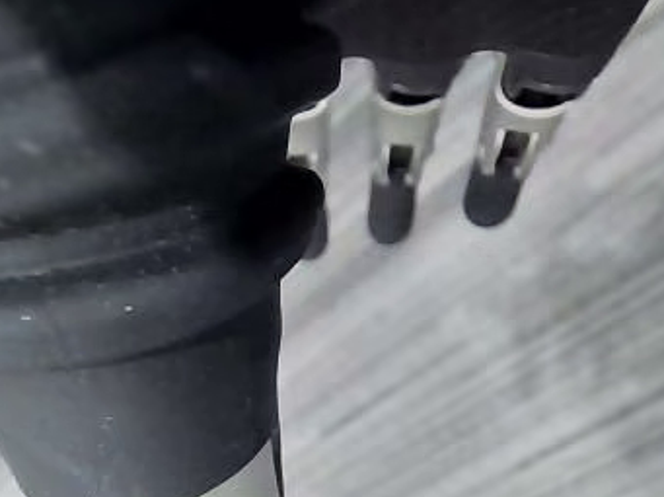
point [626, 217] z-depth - 20.7 inches
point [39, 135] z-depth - 1.7 inches
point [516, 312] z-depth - 22.1 inches
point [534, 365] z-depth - 21.8 inches
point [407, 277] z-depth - 24.1 inches
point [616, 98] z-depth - 21.1 inches
